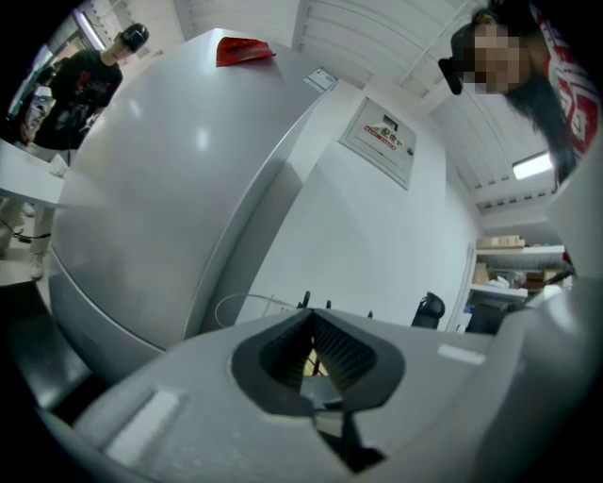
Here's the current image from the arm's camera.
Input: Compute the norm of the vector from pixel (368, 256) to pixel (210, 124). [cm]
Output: Roughly 62.8 cm.
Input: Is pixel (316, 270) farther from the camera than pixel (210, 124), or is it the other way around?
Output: Pixel (316, 270).
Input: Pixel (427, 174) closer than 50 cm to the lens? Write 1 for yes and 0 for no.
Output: 0
